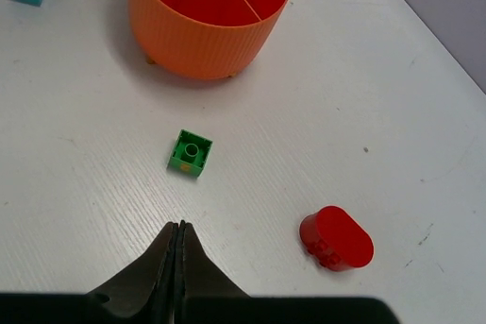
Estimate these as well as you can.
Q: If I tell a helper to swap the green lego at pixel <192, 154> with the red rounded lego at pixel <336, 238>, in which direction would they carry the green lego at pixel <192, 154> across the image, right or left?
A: right
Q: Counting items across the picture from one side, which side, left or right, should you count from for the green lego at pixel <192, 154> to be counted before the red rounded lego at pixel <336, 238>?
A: left
